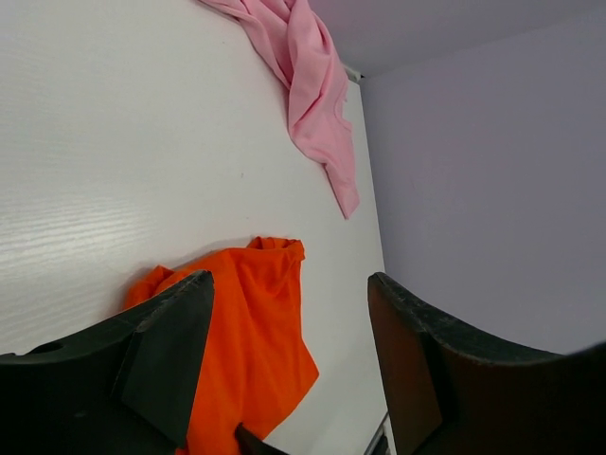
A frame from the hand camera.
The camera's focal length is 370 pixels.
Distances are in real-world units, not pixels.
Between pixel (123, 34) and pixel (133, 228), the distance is 168 millimetres.
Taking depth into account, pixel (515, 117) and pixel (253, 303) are 652 millimetres apart.
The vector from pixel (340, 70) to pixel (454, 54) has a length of 343 millimetres.
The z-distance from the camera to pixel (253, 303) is 397 millimetres.
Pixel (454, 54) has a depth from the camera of 765 millimetres.
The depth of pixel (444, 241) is 827 millimetres.
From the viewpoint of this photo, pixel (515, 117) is 727 millimetres away.
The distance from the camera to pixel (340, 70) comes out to 571 millimetres.
